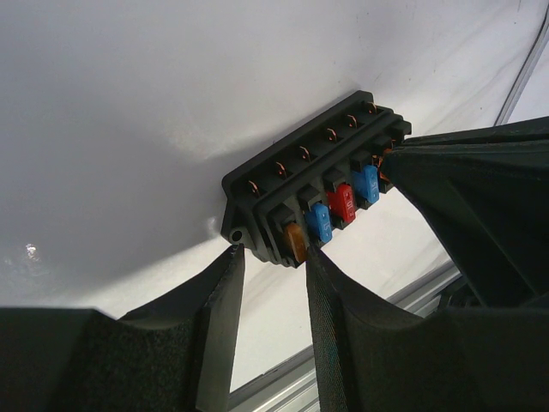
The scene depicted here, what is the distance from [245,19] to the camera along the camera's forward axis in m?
0.130

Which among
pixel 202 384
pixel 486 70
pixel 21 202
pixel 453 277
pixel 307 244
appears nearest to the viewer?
pixel 202 384

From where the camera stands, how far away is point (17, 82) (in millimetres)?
96

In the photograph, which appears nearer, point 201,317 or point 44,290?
point 201,317

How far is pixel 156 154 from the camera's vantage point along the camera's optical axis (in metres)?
0.129

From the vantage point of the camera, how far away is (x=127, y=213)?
0.130m

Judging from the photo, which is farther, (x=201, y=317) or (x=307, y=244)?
(x=307, y=244)

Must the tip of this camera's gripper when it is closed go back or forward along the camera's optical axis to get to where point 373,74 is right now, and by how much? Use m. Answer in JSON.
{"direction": "forward", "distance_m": 0.035}

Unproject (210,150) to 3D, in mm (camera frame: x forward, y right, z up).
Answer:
(142, -27, 24)

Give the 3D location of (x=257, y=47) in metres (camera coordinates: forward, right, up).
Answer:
(0.137, -0.007, 0.066)

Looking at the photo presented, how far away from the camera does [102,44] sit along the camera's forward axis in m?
0.105

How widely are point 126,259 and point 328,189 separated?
9.2 centimetres

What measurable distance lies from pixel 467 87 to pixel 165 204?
238 millimetres

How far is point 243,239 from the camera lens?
0.160m

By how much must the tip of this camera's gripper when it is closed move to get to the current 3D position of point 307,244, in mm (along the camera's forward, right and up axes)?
(-1, 21, 2)

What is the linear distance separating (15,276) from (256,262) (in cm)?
10.6

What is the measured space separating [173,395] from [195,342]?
0.010m

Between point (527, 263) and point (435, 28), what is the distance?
0.157 metres

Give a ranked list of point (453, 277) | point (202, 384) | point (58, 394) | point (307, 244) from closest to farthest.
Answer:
point (58, 394), point (202, 384), point (307, 244), point (453, 277)

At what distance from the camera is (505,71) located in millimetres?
278

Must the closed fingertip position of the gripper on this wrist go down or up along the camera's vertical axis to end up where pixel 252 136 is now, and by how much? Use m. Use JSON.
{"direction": "up", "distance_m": 0.050}

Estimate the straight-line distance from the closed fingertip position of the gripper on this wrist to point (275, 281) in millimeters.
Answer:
57

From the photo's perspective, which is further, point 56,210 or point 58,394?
point 56,210

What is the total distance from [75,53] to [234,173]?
2.86 inches

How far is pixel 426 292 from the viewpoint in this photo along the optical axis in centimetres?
35.7

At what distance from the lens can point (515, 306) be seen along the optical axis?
121 mm

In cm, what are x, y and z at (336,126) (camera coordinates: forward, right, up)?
(17.0, 3.1, 4.1)
